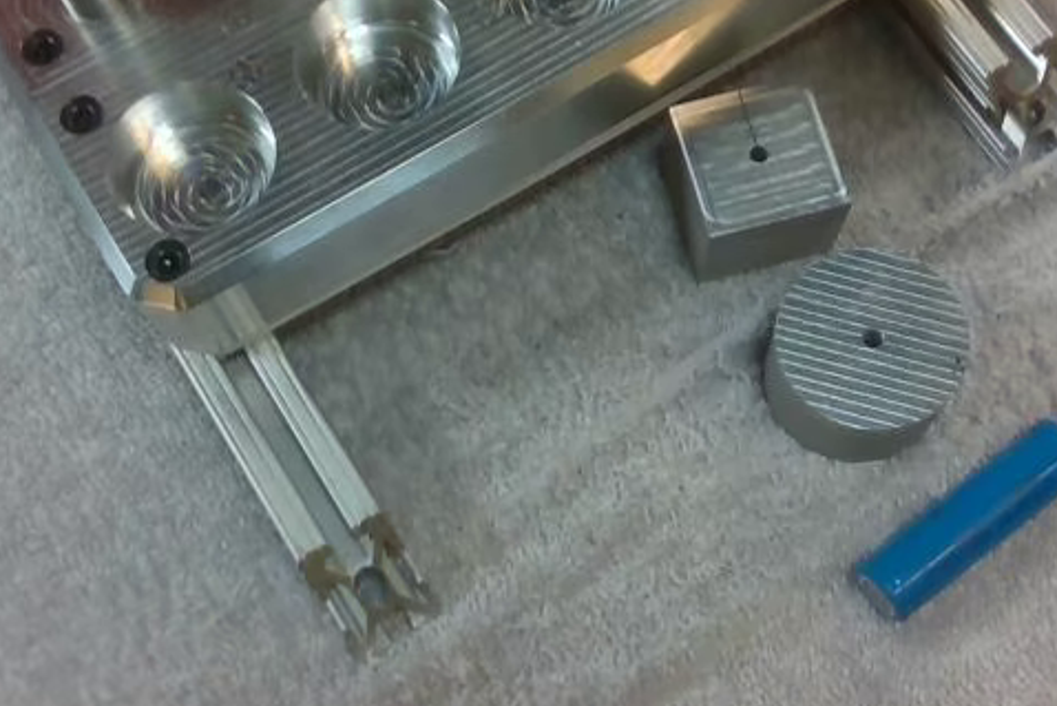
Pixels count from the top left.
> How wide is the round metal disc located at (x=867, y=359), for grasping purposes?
Approximately 0.047 metres.
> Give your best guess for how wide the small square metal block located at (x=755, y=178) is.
Roughly 0.045 metres.
